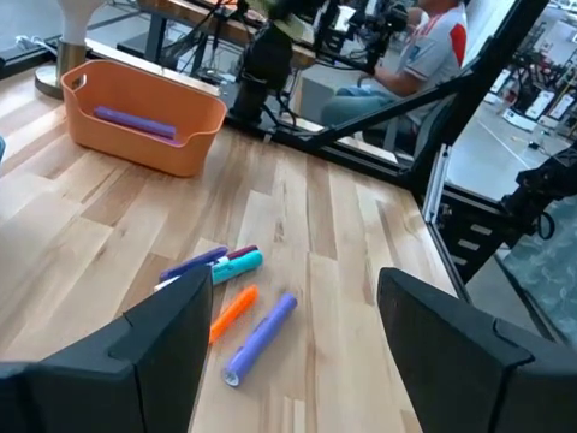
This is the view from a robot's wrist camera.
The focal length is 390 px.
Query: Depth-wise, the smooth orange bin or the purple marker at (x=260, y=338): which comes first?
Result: purple marker
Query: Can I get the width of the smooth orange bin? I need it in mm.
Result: 188
